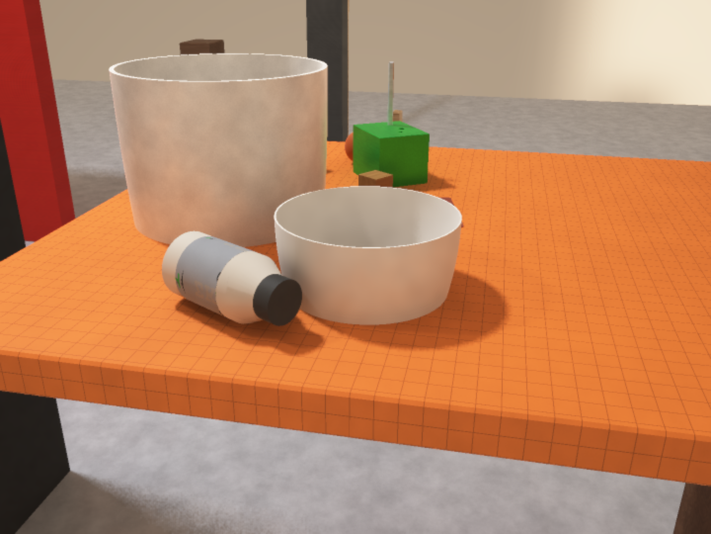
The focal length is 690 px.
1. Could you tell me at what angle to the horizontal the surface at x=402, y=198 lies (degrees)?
Approx. 89°.
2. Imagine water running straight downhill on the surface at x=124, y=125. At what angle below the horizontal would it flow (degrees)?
Approx. 88°.
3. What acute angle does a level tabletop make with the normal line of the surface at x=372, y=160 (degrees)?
Approx. 0°.
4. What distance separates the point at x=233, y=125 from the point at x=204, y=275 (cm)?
Approx. 14 cm.
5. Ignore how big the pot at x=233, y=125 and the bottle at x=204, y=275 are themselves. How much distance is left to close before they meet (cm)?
Approx. 7 cm.
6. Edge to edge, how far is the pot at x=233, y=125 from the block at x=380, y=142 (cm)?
Approx. 7 cm.
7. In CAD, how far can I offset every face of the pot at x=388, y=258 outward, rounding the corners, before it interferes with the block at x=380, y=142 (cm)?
Approx. 18 cm.
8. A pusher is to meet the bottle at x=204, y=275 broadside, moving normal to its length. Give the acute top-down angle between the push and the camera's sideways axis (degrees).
Approx. 50°.
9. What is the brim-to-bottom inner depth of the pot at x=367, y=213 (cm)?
Approx. 5 cm.
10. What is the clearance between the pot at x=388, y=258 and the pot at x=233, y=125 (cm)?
Approx. 5 cm.
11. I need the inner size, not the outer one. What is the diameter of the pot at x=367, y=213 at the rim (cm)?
Approx. 13 cm.
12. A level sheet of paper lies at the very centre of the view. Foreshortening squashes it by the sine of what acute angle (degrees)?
Approx. 23°.
